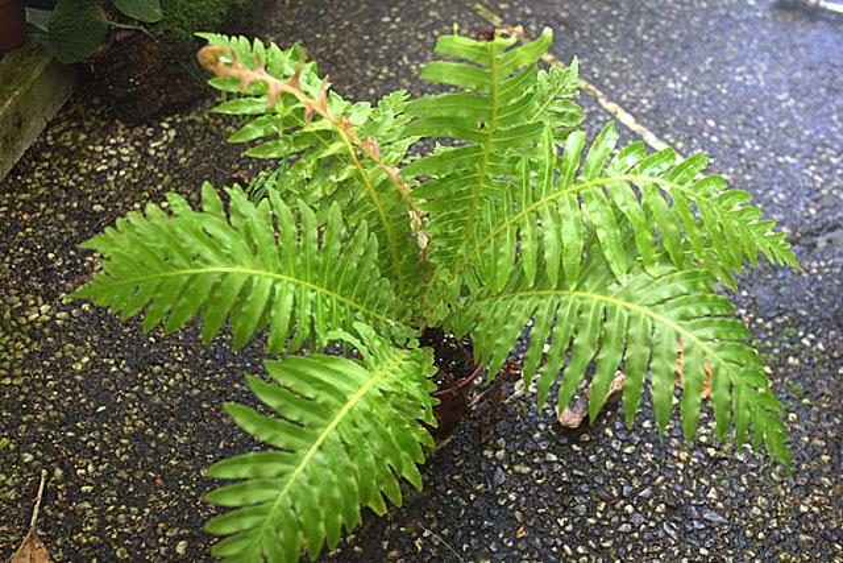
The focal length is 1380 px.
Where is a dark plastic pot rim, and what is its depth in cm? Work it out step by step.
Position in the image: (460, 384)
Edges: (436, 397), (482, 368)
Span in the image = √((482 − 436)² + (397 − 368)²) = 54 px
Actual span ≈ 4.1 cm
Distance from the camera = focal length × actual span ÷ span in the image = 1380 × 4.1 ÷ 54 = 104.8 cm
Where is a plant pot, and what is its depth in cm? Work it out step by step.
Position in the image: (453, 404)
Edges: (435, 437), (478, 364)
Span in the image = √((478 − 435)² + (437 − 364)²) = 85 px
Actual span ≈ 6.5 cm
Distance from the camera = focal length × actual span ÷ span in the image = 1380 × 6.5 ÷ 85 = 105.5 cm
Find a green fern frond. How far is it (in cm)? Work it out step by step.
Position in the image: (243, 270)
Edges: (84, 247), (390, 286)
Span in the image = √((390 − 84)² + (286 − 247)²) = 308 px
Actual span ≈ 20.1 cm
Distance from the camera = focal length × actual span ÷ span in the image = 1380 × 20.1 ÷ 308 = 90.1 cm
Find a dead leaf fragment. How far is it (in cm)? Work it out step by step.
Position in the image: (582, 404)
Edges: (560, 423), (626, 376)
Span in the image = √((626 − 560)² + (423 − 376)²) = 81 px
Actual span ≈ 6.7 cm
Distance from the camera = focal length × actual span ÷ span in the image = 1380 × 6.7 ÷ 81 = 114.1 cm
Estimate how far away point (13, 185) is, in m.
1.310
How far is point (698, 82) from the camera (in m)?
1.516
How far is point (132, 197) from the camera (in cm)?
130.2
